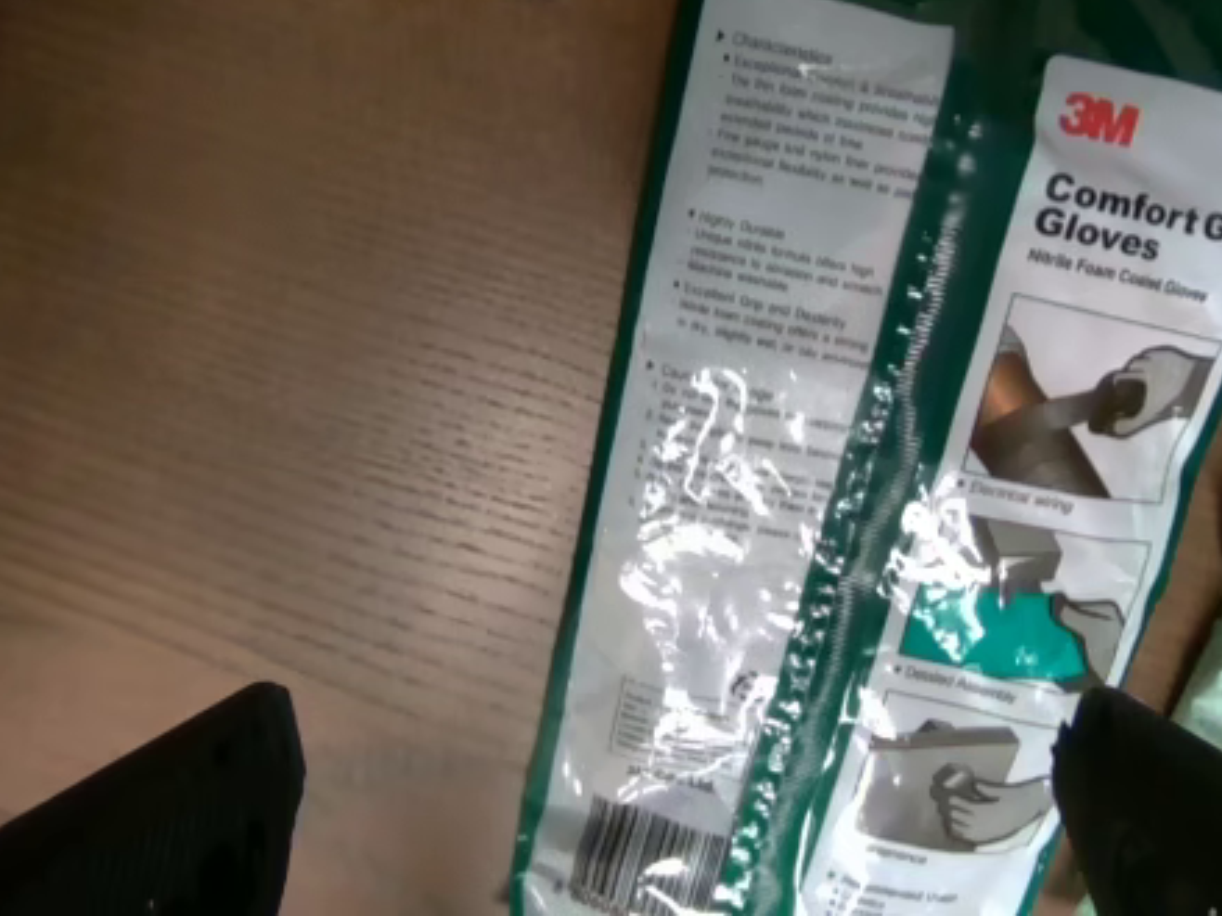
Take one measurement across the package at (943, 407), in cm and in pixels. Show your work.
True size ≈ 13.0 cm
Endpoints: (615, 344), (1197, 457)
Size in the image = √((1197 - 615)² + (457 - 344)²) = 593 px
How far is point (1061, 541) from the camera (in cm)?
19.8
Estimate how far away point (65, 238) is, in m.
0.21
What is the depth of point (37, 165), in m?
0.20
